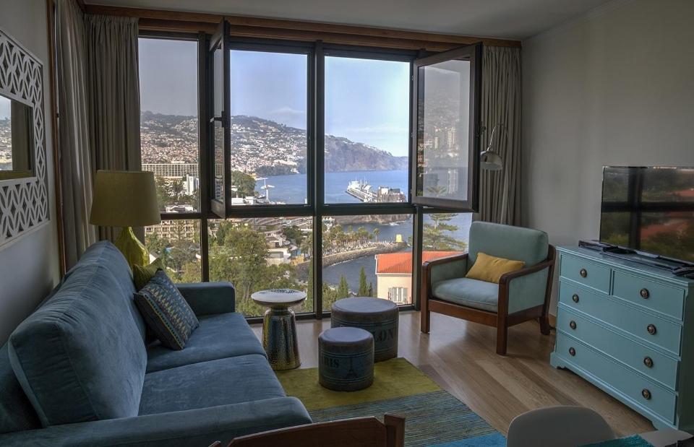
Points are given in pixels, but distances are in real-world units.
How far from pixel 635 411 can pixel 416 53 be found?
3341mm

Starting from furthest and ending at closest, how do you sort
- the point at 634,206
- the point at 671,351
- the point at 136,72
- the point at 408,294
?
the point at 408,294 → the point at 136,72 → the point at 634,206 → the point at 671,351

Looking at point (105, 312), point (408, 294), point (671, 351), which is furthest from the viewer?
point (408, 294)

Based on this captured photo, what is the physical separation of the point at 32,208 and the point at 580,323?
3.21 meters

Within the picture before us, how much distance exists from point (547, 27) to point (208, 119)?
289 cm

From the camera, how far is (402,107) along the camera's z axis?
16.8 ft

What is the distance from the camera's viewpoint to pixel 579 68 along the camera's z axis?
444 centimetres

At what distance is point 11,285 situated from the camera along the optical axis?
2.33 meters

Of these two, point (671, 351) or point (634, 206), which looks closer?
point (671, 351)

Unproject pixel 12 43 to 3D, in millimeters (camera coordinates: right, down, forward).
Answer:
(-1356, -730, 2303)

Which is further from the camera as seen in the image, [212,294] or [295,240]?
[295,240]

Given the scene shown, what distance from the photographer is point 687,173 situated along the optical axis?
3127 mm

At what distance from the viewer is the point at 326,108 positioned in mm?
4910

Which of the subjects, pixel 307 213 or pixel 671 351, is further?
pixel 307 213

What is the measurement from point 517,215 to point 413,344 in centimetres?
167

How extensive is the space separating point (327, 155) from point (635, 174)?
8.08 feet

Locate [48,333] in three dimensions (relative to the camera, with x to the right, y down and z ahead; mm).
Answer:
(-874, 321, 1659)

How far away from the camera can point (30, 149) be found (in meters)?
2.59

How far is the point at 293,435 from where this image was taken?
1.19 m

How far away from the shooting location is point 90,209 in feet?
12.4

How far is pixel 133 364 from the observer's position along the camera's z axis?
2229mm

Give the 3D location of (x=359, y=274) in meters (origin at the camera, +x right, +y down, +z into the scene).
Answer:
(0.12, 0.47, 5.16)

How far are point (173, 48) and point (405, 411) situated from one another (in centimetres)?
325
